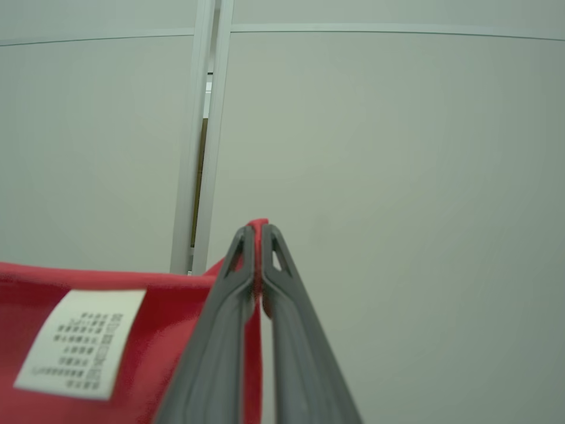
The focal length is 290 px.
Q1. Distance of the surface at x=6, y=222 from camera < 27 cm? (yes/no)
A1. No.

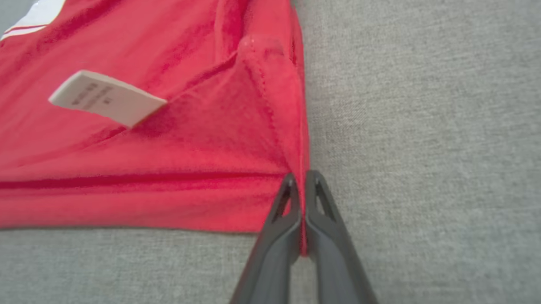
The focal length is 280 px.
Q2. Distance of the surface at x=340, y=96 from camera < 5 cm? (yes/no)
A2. No.

